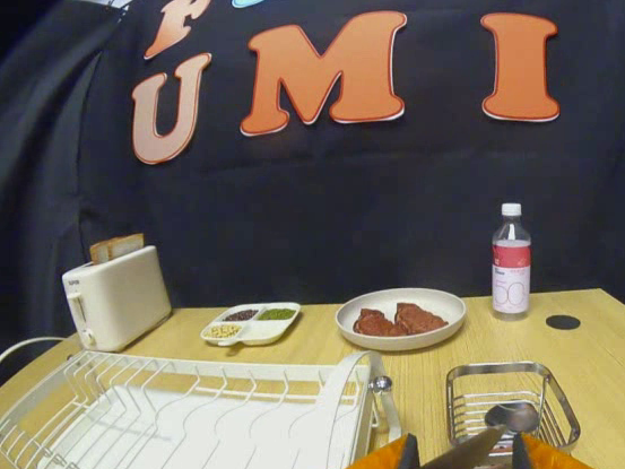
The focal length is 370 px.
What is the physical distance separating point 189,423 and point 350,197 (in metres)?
0.535

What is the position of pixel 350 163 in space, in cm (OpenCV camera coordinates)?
(6.7, -15.7, 71.0)

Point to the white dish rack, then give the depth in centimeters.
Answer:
(180,435), 29.0 centimeters

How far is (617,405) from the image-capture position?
20.8 centimetres

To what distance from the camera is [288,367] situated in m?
0.291

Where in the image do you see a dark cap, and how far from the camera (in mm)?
(563, 321), 418 mm

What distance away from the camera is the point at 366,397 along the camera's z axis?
235mm

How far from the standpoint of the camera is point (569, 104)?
55.7 centimetres

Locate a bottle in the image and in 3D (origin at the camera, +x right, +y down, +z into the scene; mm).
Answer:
(511, 260), at (277, 38, 465)

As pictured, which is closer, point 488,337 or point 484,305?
point 488,337

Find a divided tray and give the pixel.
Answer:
[251, 323]

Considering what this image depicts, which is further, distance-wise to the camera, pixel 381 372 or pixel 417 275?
pixel 417 275

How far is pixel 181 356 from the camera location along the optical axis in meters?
0.503

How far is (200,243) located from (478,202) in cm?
61.2

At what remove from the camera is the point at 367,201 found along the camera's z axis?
70.7 cm

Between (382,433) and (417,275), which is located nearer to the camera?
(382,433)

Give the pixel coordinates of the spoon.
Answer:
(468,446)

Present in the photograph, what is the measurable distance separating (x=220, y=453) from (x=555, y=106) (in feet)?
2.603

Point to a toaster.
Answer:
(116, 295)

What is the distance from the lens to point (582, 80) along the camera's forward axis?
0.540 m

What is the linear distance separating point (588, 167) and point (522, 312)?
1.228 feet

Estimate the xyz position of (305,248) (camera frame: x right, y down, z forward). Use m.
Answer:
(-0.014, 0.031, 0.759)

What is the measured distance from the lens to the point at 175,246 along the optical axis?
875 mm
